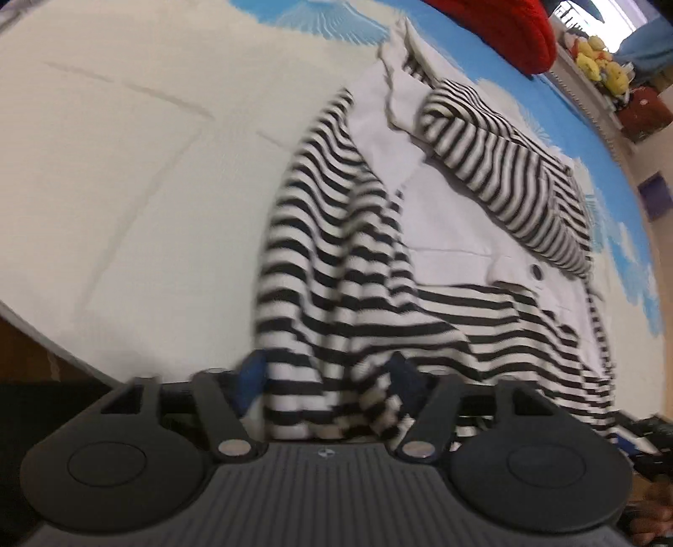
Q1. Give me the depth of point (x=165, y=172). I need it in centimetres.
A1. 17.4 cm

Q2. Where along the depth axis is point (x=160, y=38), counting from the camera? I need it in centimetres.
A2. 20.5 cm

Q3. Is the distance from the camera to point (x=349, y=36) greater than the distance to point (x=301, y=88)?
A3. yep

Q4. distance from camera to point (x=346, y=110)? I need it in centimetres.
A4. 24.8 cm

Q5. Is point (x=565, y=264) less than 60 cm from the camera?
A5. yep

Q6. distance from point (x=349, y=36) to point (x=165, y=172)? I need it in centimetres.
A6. 30.0 cm

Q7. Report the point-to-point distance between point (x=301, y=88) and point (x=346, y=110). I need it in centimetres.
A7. 4.5 cm

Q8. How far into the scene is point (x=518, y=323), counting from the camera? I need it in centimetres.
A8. 23.7 cm

